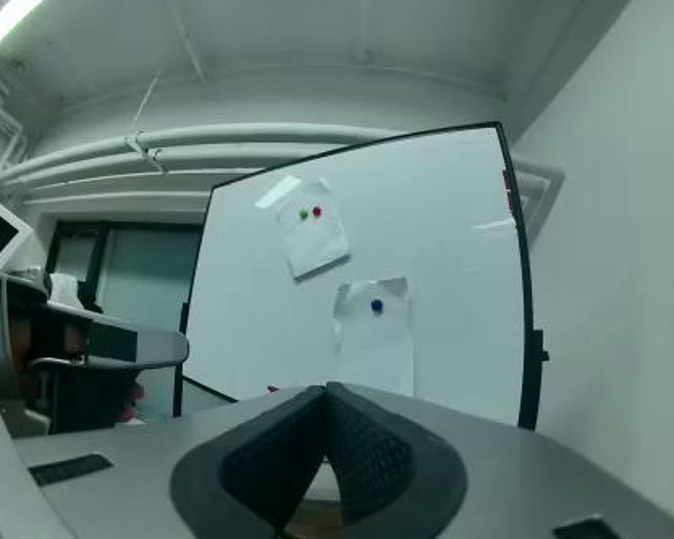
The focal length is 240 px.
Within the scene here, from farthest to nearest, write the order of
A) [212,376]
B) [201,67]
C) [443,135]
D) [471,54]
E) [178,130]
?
[201,67]
[471,54]
[178,130]
[212,376]
[443,135]

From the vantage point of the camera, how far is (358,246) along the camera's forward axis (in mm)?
689

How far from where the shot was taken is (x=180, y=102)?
175.7cm

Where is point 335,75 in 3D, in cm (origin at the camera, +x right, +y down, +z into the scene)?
(-0.6, -169.0, 178.5)

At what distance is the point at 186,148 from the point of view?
127.3 cm

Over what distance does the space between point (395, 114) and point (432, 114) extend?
0.32 metres

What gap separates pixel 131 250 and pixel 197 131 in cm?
150.1

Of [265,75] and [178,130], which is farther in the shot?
[265,75]

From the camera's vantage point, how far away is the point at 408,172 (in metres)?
0.67

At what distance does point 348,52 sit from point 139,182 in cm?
203.4

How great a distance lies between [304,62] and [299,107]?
1.737 ft

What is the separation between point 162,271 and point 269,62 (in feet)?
6.81

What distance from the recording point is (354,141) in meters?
1.13

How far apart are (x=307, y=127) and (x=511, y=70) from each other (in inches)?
81.70

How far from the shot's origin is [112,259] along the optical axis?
185.9 centimetres

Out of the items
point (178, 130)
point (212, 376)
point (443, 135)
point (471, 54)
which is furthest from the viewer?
point (471, 54)

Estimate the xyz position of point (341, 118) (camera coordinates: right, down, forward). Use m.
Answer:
(0.042, -1.164, 1.706)

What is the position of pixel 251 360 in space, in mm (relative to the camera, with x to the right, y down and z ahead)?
(-282, 301, 757)

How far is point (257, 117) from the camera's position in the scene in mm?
1713

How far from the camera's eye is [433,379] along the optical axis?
52.6 cm

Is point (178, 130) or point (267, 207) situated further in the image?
point (178, 130)

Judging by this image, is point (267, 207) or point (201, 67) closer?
point (267, 207)

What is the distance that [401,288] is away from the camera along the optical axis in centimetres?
60.9
